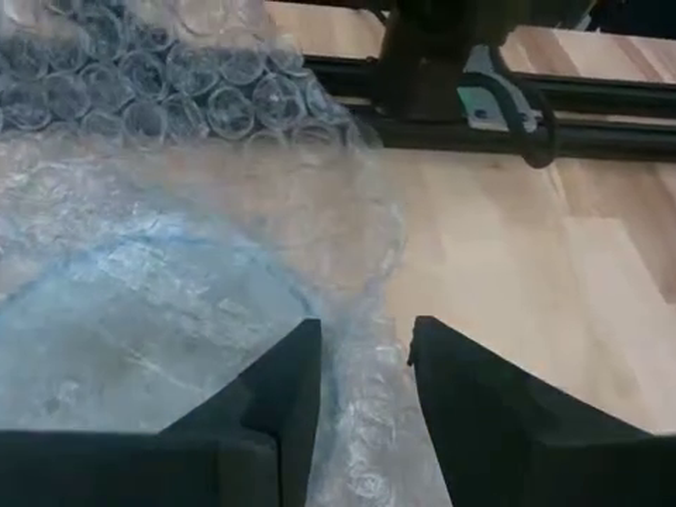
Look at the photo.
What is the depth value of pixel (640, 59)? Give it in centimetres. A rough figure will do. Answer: Approximately 45 cm
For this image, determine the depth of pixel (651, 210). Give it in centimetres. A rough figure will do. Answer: Approximately 33 cm
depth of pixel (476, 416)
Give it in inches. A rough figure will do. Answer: Approximately 3 in
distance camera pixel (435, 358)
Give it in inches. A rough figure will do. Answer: Approximately 3 in
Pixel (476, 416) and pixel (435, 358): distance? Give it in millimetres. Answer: Approximately 17 mm
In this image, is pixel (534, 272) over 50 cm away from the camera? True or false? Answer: False
